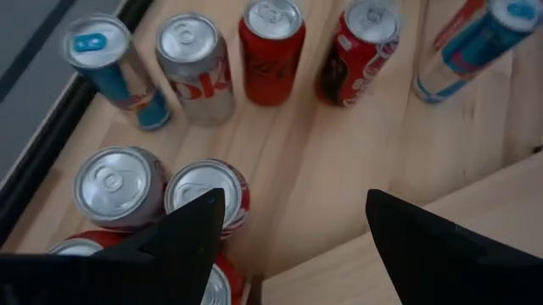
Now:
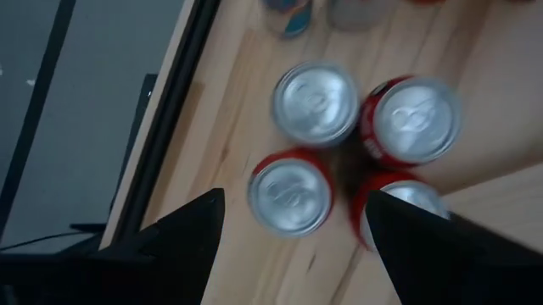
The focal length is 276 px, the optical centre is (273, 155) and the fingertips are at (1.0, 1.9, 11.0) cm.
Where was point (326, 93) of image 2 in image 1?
[123, 174]
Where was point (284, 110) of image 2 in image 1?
[83, 192]
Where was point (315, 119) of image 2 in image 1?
[110, 198]
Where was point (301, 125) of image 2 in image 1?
[96, 205]
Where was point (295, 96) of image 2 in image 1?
[94, 178]
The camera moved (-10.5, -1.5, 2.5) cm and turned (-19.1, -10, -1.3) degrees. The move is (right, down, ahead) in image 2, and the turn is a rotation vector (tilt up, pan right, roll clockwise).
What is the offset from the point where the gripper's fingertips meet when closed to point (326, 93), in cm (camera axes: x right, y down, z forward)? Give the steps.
Match in image 1: (123, 174)
Lens distortion: small
Corrected for the turn = (123, 174) rotated by (19.1, 10, 1.3) degrees = (178, 79)
Disparity in x = 178 - 326 = -148 px
Pixels from centre = 178 - 273 = -95 px
Depth = (focal length · move right - pixels from centre · move ahead) / disparity = (276 · (-10.5) - (-95) · 2.5) / (-148) = (-2898 - (-237.5)) / (-148) = -2660.5 / (-148) = 18.0 cm
Right of the camera = (x - centre x) · depth / focal length = (326 - 273) · 18.0 / 276 = 3.5 cm
Down from the camera = (y - centre y) · depth / focal length = (93 - 155) · 18.0 / 276 = -4.0 cm
Offset = (right, down, depth) - fingertips = (3.5, -4.0, 18.0) - (1.0, 1.9, 11.0) = (2.5, -5.9, 7.0) cm
If I closed now, would that point be between the fingertips? no
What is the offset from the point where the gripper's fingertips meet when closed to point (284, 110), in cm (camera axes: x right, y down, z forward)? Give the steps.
Match in image 1: (83, 192)
Lens distortion: small
Corrected for the turn = (83, 192) rotated by (19.1, 10, 1.3) degrees = (146, 96)
Disparity in x = 146 - 284 = -138 px
Pixels from centre = 146 - 273 = -127 px
Depth = (focal length · move right - pixels from centre · move ahead) / disparity = (276 · (-10.5) - (-127) · 2.5) / (-138) = (-2898 - (-317.5)) / (-138) = -2580.5 / (-138) = 18.7 cm
Right of the camera = (x - centre x) · depth / focal length = (284 - 273) · 18.7 / 276 = 0.7 cm
Down from the camera = (y - centre y) · depth / focal length = (110 - 155) · 18.7 / 276 = -3.0 cm
Offset = (right, down, depth) - fingertips = (0.7, -3.0, 18.7) - (1.0, 1.9, 11.0) = (-0.3, -4.9, 7.7) cm
If I closed now, would that point be between the fingertips? no
